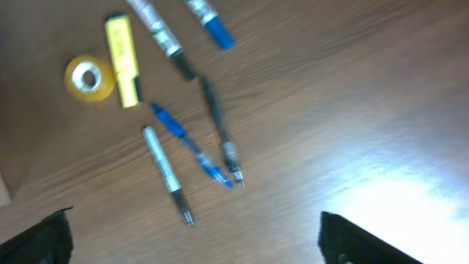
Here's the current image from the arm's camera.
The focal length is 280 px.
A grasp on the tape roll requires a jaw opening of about 2.3 inches.
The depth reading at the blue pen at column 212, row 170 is 13.5 inches.
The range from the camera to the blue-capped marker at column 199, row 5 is 13.0 inches.
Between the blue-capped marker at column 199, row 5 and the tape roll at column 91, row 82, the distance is 6.6 inches.
